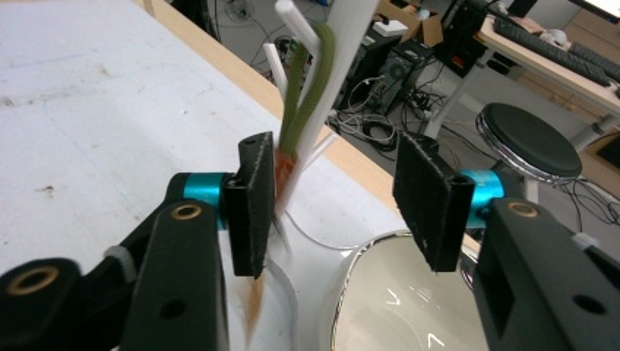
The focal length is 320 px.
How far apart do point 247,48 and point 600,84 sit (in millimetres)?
1781

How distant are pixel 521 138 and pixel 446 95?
4.119ft

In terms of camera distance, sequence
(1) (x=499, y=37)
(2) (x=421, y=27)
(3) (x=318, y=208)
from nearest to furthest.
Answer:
(3) (x=318, y=208) < (1) (x=499, y=37) < (2) (x=421, y=27)

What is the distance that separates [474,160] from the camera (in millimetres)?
1848

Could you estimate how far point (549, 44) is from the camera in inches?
48.42

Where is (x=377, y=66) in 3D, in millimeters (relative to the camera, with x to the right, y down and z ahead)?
(378, -599, 1750)

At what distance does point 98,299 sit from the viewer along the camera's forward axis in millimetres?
62

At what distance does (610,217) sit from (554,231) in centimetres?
265.1

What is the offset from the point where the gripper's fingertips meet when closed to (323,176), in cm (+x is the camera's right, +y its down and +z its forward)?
(0.8, -0.5, 25.3)

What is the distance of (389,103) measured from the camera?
1.810 metres

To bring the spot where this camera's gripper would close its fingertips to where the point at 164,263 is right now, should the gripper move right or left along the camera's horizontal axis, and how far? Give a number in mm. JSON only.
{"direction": "left", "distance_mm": 36}

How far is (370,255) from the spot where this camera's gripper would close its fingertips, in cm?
12.5

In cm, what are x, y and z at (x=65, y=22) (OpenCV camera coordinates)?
(-32.2, -20.1, 41.5)

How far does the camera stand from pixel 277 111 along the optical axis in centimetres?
42.7

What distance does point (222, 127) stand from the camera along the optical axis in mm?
372

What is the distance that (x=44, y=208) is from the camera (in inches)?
9.78

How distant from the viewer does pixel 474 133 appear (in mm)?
2064

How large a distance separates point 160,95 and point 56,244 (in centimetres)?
20.4

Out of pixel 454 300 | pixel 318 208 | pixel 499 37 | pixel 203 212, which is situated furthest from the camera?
pixel 499 37

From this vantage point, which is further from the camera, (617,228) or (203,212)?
(617,228)

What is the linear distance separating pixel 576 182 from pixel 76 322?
2.786 m

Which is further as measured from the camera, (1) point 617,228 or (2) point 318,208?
(1) point 617,228

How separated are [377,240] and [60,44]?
1.440 ft

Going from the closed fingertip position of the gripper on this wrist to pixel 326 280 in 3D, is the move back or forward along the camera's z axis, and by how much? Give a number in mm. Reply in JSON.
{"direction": "forward", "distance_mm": 160}

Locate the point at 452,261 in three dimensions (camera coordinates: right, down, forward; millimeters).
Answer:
(39, 24, 87)

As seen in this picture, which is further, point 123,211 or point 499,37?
point 499,37

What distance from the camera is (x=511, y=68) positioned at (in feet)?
5.936
